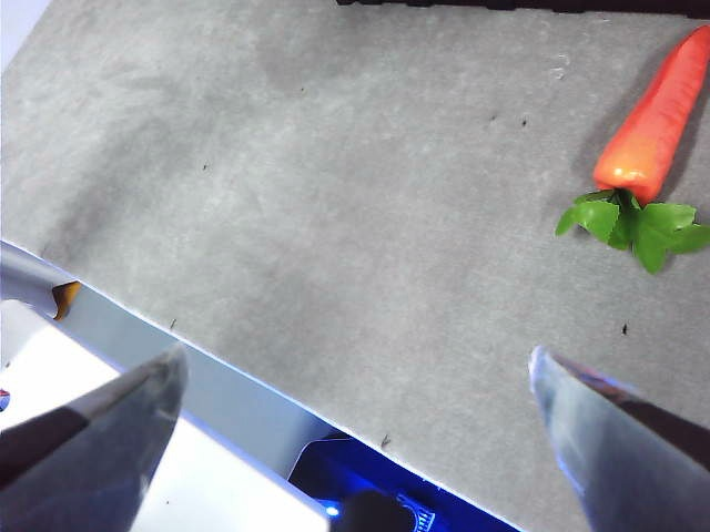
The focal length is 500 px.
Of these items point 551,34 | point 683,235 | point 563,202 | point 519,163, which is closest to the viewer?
point 683,235

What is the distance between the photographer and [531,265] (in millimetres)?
329

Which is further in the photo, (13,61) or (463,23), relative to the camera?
(13,61)

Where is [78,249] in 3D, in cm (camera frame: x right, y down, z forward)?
(-28.9, -1.5, 50.9)

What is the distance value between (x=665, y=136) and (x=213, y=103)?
40.3 centimetres

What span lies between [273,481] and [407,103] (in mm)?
308

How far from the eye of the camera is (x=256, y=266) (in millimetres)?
415

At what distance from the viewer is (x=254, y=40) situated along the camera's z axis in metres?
0.520

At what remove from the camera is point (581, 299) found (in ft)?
1.016

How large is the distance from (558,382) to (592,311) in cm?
20.8

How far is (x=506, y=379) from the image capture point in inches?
12.21

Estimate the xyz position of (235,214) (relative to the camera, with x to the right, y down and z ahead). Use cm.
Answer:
(-11.4, -4.5, 44.5)

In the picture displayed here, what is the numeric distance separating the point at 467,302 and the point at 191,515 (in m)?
0.248

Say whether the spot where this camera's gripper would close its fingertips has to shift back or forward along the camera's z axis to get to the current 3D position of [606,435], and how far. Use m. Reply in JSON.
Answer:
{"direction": "back", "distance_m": 0.032}

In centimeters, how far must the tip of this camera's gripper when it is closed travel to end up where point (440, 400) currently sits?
20.3

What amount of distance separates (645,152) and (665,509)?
0.844ft

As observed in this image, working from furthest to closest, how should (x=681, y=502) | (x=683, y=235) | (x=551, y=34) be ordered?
(x=551, y=34), (x=683, y=235), (x=681, y=502)

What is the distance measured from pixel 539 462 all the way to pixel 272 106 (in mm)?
373

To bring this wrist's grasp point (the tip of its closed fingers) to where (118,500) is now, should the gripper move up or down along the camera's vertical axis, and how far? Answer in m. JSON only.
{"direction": "down", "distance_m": 0.021}

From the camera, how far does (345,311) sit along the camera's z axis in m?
0.370

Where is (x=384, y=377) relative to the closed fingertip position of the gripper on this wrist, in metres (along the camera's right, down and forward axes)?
(0.014, 0.051, 0.207)

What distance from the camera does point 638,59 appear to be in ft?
1.151

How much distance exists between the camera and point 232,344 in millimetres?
398

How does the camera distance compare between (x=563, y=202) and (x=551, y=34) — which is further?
(x=551, y=34)

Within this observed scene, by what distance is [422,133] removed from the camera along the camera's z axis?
399 millimetres

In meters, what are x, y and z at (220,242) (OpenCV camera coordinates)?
(-0.126, -0.020, 0.440)

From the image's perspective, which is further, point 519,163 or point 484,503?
point 519,163
